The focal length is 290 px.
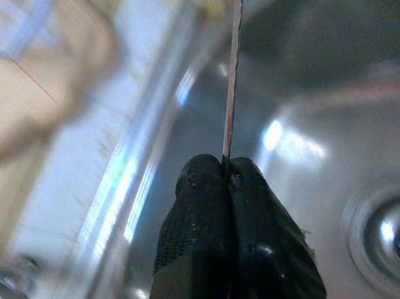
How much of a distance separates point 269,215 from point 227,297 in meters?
0.020

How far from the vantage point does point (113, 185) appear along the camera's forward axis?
0.396m

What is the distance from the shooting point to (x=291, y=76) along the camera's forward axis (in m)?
0.351

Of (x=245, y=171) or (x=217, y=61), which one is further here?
(x=217, y=61)

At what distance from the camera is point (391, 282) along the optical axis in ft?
0.851

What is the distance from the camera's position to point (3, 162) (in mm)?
360

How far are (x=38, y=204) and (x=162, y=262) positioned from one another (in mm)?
371

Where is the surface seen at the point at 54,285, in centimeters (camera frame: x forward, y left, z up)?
(37.5, 19.1, -17.9)

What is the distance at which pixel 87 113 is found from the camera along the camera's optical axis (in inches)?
15.61

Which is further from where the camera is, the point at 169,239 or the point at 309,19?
the point at 309,19

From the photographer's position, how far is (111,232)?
0.370 m

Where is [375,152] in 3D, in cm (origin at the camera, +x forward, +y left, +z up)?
(30.4, -18.4, -0.3)

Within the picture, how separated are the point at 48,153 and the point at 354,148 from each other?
378 millimetres

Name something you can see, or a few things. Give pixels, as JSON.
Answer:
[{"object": "thin flat metal utensil", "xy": [233, 66]}]

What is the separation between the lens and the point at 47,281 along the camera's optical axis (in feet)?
1.219

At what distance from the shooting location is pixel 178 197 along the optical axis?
7.7 centimetres

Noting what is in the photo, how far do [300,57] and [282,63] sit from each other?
22mm

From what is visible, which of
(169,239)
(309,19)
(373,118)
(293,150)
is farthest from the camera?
(293,150)
